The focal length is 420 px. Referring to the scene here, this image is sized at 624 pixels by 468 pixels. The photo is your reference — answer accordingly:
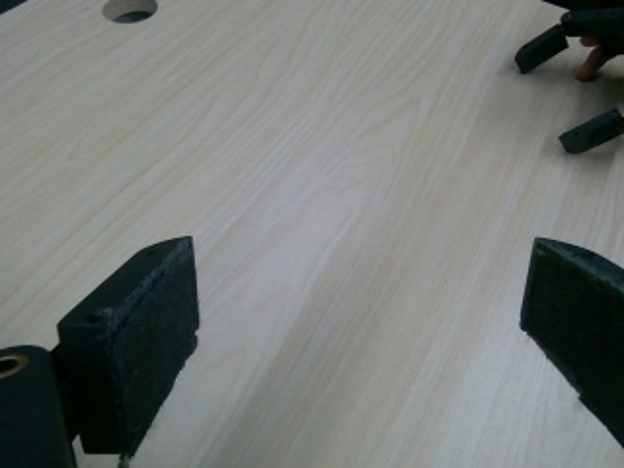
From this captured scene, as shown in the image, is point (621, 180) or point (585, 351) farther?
point (621, 180)

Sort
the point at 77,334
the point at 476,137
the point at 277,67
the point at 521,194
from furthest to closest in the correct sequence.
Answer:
1. the point at 277,67
2. the point at 476,137
3. the point at 521,194
4. the point at 77,334

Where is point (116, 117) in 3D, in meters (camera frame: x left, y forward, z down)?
(0.148, 0.324, -0.088)

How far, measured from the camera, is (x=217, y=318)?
24.4cm

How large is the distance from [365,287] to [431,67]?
0.740ft

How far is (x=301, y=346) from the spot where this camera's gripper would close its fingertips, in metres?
0.137

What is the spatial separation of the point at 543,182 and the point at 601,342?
0.269m

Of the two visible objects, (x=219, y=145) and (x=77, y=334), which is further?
(x=219, y=145)

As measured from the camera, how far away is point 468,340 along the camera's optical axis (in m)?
0.242

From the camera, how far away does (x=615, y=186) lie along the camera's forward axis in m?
0.306

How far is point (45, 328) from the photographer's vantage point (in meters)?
0.238

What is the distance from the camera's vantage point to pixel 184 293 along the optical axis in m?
0.089

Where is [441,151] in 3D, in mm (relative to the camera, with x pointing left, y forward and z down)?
(-99, 319, -63)

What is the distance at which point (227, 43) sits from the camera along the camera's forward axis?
0.375m

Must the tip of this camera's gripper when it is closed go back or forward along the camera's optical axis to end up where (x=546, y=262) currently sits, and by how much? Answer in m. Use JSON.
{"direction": "back", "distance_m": 0.027}

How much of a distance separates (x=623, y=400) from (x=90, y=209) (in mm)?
292

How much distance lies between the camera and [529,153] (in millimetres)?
322

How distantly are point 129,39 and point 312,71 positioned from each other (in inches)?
6.48

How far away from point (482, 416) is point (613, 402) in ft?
0.555

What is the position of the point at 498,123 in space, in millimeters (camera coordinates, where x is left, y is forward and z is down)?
(-150, 337, -89)

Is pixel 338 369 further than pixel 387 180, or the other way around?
pixel 387 180

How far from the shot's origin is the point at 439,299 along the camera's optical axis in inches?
10.05

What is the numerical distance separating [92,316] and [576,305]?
8.5 centimetres

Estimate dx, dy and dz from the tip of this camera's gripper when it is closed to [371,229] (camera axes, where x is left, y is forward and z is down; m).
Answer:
(-0.027, 0.166, -0.011)

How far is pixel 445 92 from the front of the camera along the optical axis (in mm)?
353

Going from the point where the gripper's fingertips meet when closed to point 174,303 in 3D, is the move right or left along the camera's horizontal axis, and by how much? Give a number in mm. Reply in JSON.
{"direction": "left", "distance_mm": 40}

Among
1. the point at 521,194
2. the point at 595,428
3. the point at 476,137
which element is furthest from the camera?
the point at 476,137
